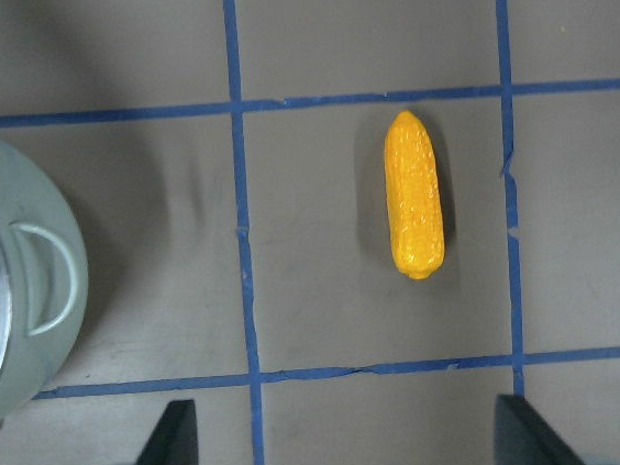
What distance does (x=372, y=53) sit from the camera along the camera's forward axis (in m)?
0.434

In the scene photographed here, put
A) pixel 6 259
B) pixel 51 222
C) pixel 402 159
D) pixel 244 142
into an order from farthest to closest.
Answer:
pixel 244 142 > pixel 402 159 > pixel 51 222 > pixel 6 259

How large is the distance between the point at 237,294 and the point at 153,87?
0.630ft

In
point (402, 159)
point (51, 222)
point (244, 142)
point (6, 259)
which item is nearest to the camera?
point (6, 259)

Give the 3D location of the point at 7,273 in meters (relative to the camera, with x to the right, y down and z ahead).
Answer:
(-0.186, 0.025, 0.311)

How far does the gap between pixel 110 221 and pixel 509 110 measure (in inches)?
14.14

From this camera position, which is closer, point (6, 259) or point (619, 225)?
point (6, 259)

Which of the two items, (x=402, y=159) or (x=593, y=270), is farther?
(x=593, y=270)

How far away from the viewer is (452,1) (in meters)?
0.432

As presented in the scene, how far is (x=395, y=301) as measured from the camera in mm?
450

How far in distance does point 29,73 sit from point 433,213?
0.359 metres

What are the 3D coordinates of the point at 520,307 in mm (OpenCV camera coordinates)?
(187, 66, 453)

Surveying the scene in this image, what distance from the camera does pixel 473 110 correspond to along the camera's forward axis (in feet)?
1.441

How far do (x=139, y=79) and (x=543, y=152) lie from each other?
0.355 meters

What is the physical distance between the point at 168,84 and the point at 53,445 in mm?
335

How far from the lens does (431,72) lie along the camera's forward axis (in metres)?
0.436

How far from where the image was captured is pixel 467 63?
43.6cm

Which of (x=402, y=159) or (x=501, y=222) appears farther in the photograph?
(x=501, y=222)

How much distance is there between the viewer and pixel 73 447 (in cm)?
45.3

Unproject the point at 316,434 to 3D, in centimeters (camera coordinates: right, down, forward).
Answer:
(0.5, 18.1, 45.7)

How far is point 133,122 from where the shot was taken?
0.433 metres

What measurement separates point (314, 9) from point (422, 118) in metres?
0.131

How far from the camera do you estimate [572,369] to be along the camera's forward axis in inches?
18.03
